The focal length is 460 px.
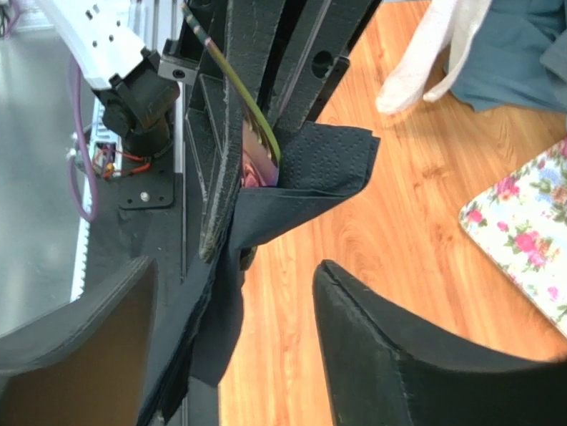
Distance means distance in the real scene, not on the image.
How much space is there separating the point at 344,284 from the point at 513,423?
7.1cm

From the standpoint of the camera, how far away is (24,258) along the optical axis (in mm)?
535

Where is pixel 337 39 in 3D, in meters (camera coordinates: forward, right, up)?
(0.167, 0.019, 0.062)

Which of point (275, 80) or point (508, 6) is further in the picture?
point (508, 6)

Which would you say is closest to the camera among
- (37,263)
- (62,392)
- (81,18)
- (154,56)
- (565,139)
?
(62,392)

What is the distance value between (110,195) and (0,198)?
151 mm

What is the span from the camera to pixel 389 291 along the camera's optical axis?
0.536 meters

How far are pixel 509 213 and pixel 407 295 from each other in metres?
0.168

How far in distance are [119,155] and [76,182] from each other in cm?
6.7

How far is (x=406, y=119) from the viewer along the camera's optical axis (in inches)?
25.63

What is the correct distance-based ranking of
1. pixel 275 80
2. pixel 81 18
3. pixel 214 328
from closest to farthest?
pixel 275 80 → pixel 214 328 → pixel 81 18

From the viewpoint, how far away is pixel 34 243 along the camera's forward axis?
1.788 ft

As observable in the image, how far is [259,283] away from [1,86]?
1.668 feet

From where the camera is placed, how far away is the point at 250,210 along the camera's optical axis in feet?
0.509

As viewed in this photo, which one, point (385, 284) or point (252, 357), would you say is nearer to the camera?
point (252, 357)

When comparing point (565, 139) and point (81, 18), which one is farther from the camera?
point (565, 139)

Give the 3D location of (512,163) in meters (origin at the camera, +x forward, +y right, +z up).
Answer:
(0.620, 0.290, 0.063)

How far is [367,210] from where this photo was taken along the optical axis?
0.583 m

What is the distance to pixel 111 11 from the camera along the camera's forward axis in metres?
0.451

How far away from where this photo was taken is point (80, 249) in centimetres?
54.2

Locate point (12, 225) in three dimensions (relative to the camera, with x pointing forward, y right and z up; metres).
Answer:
(0.556, -0.347, -0.016)

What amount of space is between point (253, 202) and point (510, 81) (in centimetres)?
63.1

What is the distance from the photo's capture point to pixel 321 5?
0.161m
